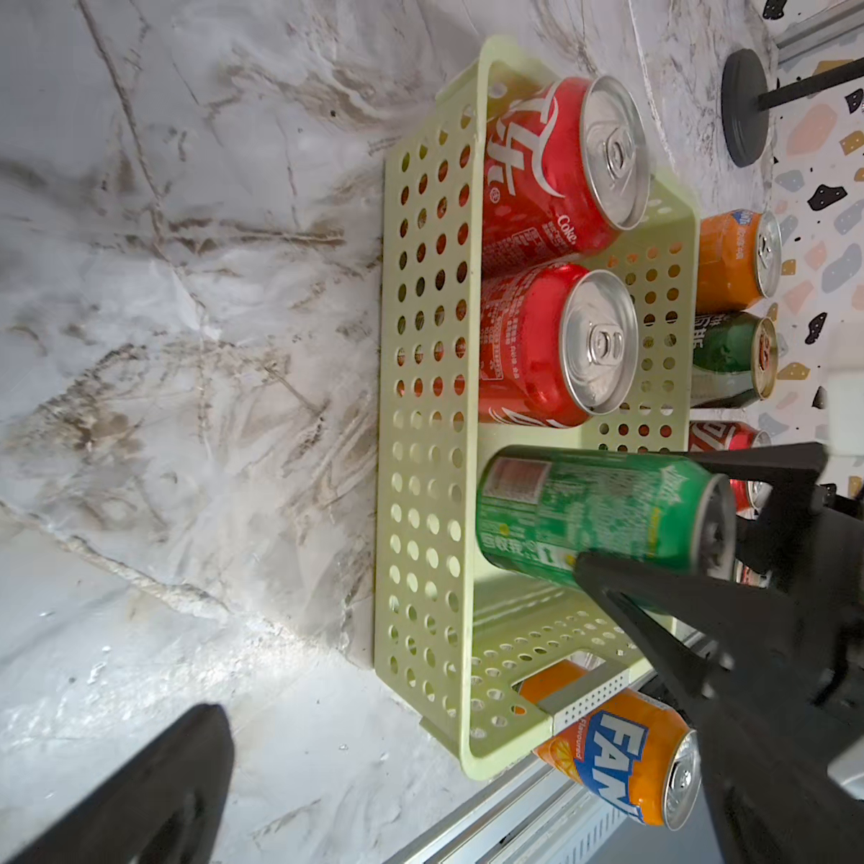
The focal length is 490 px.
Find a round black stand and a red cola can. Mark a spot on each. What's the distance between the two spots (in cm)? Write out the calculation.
Round black stand: at (741, 79), depth ≈ 54.4 cm
Red cola can: at (569, 178), depth ≈ 19.2 cm
Difference in the image plane ≈ 39.6 cm
Depth difference = 54.4 − 19.2 = 35.2 cm
Distance = √(difference in the image plane² + depth difference²) = √(39.6² + 35.2²) = 53.0 cm
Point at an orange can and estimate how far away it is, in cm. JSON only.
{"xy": [741, 238], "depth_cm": 32.7}
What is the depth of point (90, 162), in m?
0.18
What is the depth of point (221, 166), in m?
0.20
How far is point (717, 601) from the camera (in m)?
0.17
